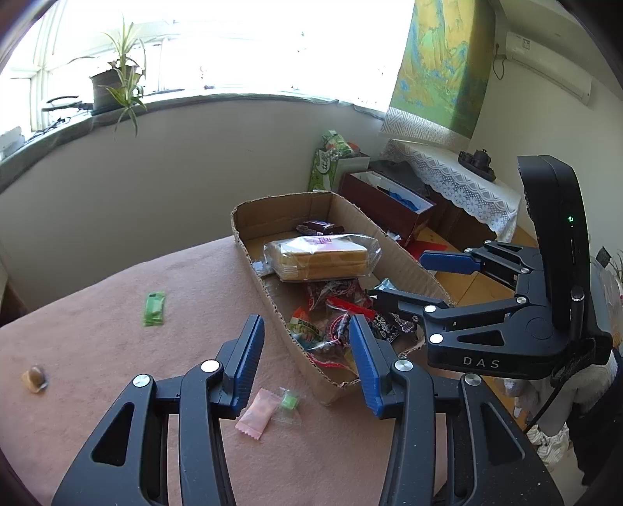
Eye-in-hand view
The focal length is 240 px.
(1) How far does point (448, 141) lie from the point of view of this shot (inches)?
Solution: 52.9 inches
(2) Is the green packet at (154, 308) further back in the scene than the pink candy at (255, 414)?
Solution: yes
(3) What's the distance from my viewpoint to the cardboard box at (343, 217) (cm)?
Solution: 36.3 centimetres
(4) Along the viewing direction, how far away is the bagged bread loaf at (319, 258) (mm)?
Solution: 239 millimetres
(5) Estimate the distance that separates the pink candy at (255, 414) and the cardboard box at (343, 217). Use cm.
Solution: 29.2 centimetres
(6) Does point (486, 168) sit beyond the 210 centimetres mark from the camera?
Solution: no
